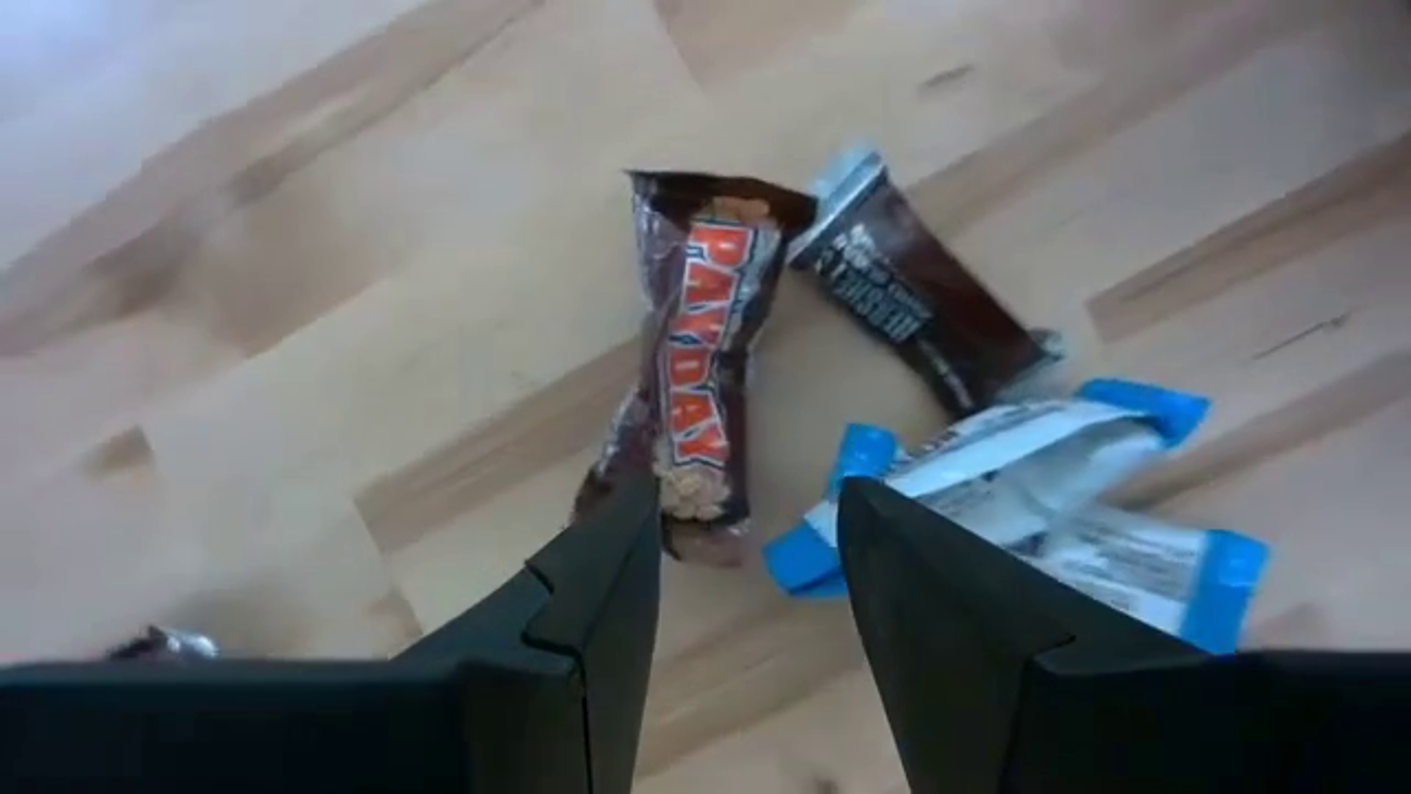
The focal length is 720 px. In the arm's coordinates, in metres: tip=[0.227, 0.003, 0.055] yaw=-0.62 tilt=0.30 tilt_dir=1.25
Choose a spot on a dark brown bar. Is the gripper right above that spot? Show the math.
Dark brown bar: pixel (916, 303)
Where the gripper would land: (769, 447)
Gap right in the picture ~ 0.032 m
Gap up in the picture ~ 0.035 m
Picture right, in the arm's axes = (cos(yaw), sin(yaw)) = (cos(-0.62), sin(-0.62)) = (0.814, -0.581)
Picture up, in the arm's axes = (-sin(yaw), cos(yaw)) = (0.581, 0.814)
Move = gap right * picture right + gap up * picture up = 0.032 * (0.814, -0.581) + 0.035 * (0.581, 0.814) = (0.046, 0.010) m
Target = tip + move = (0.227, 0.003) + (0.046, 0.010) = (0.273, 0.013) m
Distance to move = sqrt(0.046**2 + 0.010**2) = 0.047 m
Lined up (within 0.02 m)? 0.047 >= 0.02, so no
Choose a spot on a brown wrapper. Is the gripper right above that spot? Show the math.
Brown wrapper: pixel (704, 398)
Where the gripper would land: (769, 447)
Gap right in the picture ~ -0.014 m
Gap up in the picture ~ 0.015 m
Picture right, in the arm's axes = (cos(yaw), sin(yaw)) = (cos(-0.62), sin(-0.62)) = (0.814, -0.581)
Picture up, in the arm's axes = (-sin(yaw), cos(yaw)) = (0.581, 0.814)
Move = gap right * picture right + gap up * picture up = -0.014 * (0.814, -0.581) + 0.015 * (0.581, 0.814) = (-0.003, 0.020) m
Target = tip + move = (0.227, 0.003) + (-0.003, 0.020) = (0.224, 0.023) m
Distance to move = sqrt((-0.003)**2 + 0.020**2) = 0.02022 m
Lined up (within 0.02 m)? 0.02022 >= 0.02, so no
